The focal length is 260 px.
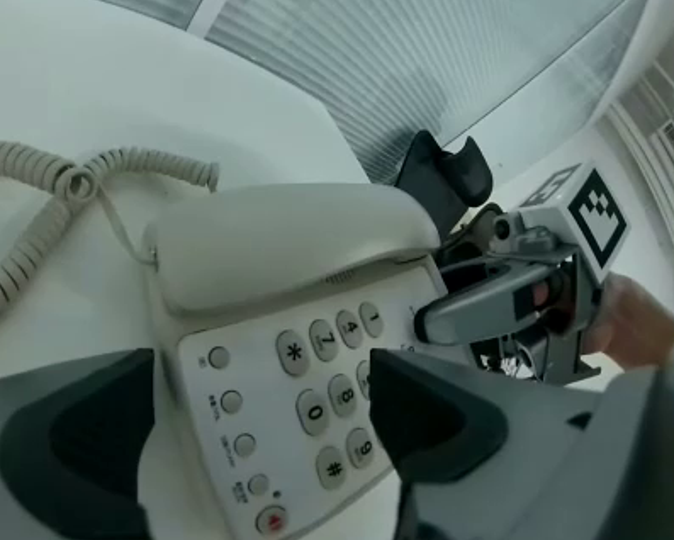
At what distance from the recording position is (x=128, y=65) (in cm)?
13.1

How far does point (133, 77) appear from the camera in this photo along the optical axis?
0.134 metres

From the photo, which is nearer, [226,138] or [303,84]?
[226,138]

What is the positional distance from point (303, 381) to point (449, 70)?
844 mm

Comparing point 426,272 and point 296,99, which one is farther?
point 296,99

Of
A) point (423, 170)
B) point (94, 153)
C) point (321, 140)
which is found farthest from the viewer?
point (423, 170)

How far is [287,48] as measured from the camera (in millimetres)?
360

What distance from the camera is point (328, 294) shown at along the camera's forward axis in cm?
13.0

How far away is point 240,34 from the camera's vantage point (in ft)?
0.948

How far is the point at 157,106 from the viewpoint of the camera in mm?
148

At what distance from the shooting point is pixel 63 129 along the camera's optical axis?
0.084 meters

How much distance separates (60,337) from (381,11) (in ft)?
2.059

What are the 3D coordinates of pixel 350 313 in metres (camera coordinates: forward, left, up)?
(0.135, -0.007, -0.022)

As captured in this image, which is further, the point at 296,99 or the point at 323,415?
the point at 296,99

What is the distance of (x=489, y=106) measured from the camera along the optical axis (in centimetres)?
88.0

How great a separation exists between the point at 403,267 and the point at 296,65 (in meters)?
0.470

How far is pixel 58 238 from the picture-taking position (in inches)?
3.01

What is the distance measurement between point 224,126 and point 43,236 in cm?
19.0

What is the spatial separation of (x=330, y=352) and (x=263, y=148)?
217 millimetres

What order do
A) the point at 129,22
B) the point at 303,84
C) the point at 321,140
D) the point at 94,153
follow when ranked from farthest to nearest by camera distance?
the point at 303,84, the point at 321,140, the point at 129,22, the point at 94,153

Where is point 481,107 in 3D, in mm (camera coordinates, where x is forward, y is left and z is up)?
(872, -600, 600)

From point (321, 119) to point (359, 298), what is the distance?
385mm

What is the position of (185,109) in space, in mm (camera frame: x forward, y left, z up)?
(173, 129, 144)
